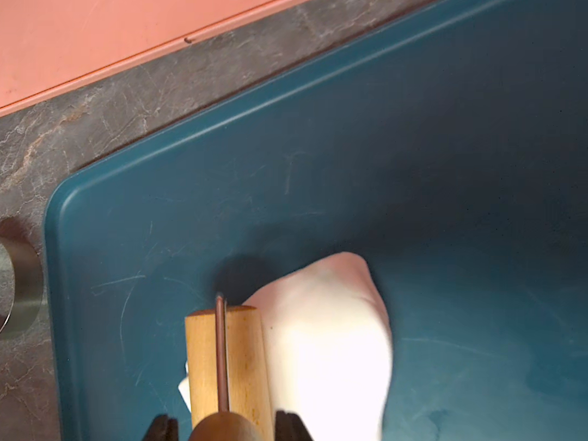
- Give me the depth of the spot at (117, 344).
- about 23.4 cm
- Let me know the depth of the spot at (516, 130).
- about 19.5 cm
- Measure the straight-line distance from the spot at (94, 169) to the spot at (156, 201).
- about 5.8 cm
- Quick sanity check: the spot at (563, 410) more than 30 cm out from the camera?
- no
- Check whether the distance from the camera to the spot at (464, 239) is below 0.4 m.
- yes
